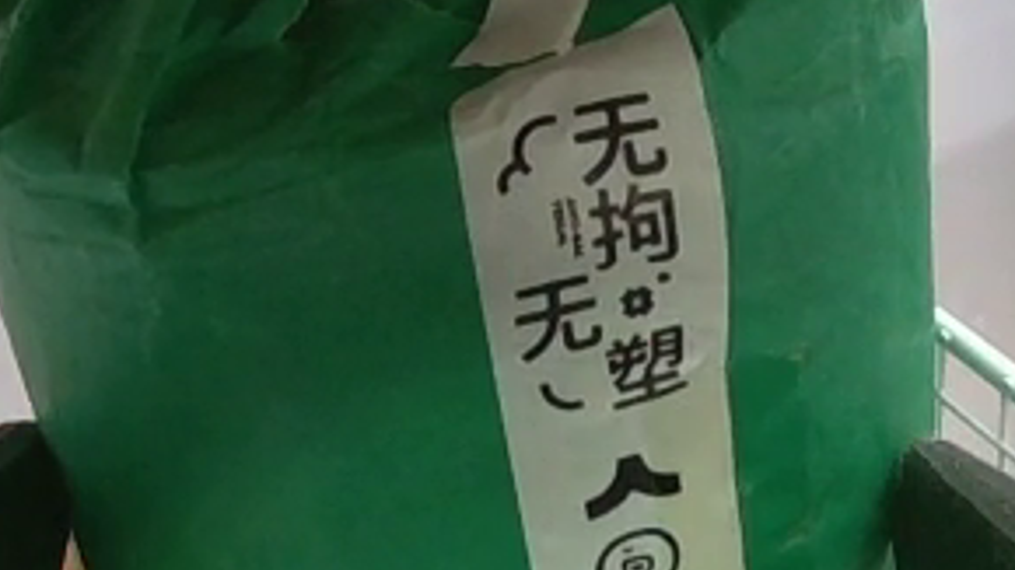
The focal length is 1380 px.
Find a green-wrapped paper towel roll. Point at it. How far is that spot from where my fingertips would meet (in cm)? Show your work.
Where the fingertips would meet: pixel (485, 479), depth ≈ 14.9 cm
Green-wrapped paper towel roll: pixel (229, 131), depth ≈ 10.1 cm
Forward = object depth - fingertip depth = 10.1 - 14.9 = -4.8 cm
Right of the fingertips ≈ -1.7 cm
Down from the fingertips ≈ -3.2 cm
Straight-line distance = √(forward² + right² + down²) = √((-4.8)² + (-1.7)² + (-3.2)²) = 6.0 cm
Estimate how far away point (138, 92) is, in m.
0.10
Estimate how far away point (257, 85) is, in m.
0.10
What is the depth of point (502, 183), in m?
0.10
